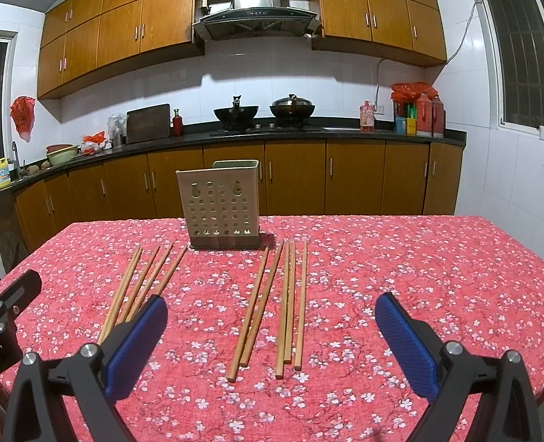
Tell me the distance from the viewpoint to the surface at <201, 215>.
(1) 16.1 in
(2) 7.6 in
(1)

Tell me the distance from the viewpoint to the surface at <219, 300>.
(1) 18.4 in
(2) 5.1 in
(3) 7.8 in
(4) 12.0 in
(4)

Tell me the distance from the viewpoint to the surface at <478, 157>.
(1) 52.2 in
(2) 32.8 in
(1)

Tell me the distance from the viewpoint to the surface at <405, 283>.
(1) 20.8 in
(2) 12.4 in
(2)

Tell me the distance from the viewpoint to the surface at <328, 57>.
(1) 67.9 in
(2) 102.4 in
(1)

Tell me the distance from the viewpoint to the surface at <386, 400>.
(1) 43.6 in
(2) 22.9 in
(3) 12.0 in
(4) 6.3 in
(4)

